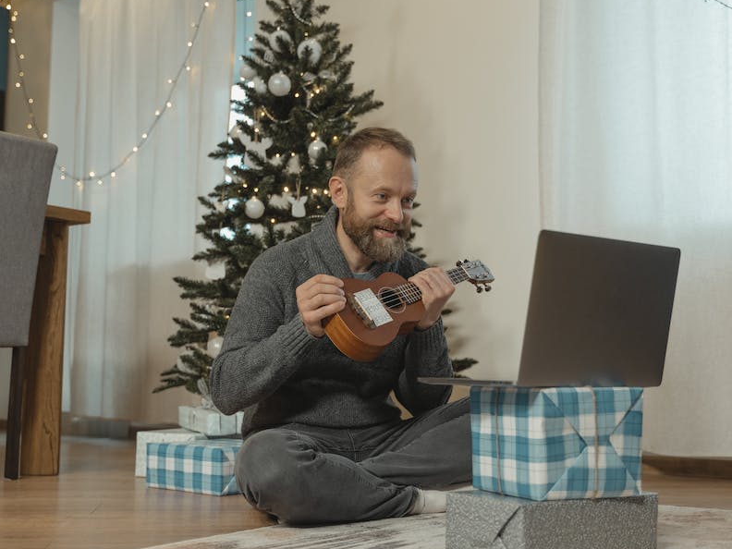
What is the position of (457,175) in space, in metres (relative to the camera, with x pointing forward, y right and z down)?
(3.32, 0.33, -0.36)

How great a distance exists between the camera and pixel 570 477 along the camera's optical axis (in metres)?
1.29

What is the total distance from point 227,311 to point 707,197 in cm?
155

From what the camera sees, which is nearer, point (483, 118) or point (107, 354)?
point (483, 118)

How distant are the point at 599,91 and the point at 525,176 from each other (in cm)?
41

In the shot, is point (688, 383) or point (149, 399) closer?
point (688, 383)

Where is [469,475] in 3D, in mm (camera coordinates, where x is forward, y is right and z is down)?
(1819, 204, 398)

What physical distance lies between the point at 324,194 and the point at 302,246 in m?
1.07

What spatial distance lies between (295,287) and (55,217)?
1.09 m

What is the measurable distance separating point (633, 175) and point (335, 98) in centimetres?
103

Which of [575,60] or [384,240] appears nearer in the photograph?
[384,240]

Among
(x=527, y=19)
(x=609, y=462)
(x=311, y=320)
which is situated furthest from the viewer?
(x=527, y=19)

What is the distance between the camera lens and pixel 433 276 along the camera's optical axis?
5.51 ft

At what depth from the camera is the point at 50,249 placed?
2.72 m

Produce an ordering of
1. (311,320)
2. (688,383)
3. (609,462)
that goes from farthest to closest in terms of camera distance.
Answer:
(688,383), (311,320), (609,462)

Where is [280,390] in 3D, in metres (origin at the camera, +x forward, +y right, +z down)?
(1.85, -0.17, 0.23)

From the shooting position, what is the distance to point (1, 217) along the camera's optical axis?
240 cm

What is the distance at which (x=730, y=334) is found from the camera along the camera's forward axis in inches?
99.5

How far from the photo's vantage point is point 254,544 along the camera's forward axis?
148 centimetres

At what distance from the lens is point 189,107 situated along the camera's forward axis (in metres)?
4.07

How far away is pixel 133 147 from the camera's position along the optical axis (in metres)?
4.31

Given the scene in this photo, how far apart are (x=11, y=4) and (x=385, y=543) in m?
4.73

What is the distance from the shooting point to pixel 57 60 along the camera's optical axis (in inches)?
198
